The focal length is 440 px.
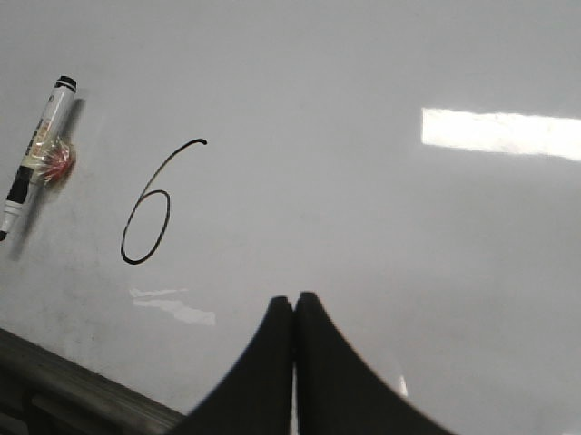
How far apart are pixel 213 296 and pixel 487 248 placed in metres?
0.164

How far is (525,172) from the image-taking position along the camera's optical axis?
0.237m

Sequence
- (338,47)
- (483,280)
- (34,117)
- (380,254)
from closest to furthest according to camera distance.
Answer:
(483,280), (380,254), (338,47), (34,117)

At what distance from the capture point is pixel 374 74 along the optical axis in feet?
0.951

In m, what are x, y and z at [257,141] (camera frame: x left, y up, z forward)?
(0.026, 0.046, 0.309)

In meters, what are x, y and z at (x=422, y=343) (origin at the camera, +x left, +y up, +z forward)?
(-0.066, -0.069, 0.229)

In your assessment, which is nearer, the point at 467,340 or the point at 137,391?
the point at 467,340

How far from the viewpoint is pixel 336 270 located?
0.848 feet

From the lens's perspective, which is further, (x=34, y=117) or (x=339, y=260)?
(x=34, y=117)

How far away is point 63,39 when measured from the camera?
0.439 metres

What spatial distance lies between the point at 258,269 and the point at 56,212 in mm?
193

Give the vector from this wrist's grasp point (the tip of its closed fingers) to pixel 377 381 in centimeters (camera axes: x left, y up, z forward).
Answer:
(-1.3, 0.3, -4.2)

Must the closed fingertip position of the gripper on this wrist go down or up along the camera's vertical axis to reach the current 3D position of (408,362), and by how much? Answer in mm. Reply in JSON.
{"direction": "down", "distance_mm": 48}

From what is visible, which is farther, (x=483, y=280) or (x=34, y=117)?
(x=34, y=117)

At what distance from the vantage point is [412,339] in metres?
0.232

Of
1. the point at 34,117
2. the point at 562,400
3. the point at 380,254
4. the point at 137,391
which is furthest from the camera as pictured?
the point at 34,117

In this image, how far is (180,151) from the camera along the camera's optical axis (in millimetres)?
333

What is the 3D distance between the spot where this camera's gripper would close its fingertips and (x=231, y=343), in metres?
0.164

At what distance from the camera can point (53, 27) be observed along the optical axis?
1.475 ft

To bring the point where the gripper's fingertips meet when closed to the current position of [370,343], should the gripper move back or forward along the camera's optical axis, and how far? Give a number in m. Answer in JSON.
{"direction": "forward", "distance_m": 0.122}

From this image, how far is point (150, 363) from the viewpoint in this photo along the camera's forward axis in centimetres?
28.5

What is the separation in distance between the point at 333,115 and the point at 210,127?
9.6 centimetres

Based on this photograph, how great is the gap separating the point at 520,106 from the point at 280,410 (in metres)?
0.239

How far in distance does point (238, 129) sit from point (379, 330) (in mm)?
170

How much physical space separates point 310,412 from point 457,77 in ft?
0.797

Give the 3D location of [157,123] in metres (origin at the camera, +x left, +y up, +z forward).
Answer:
(0.108, 0.067, 0.352)

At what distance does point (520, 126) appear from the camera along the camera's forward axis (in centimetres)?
24.5
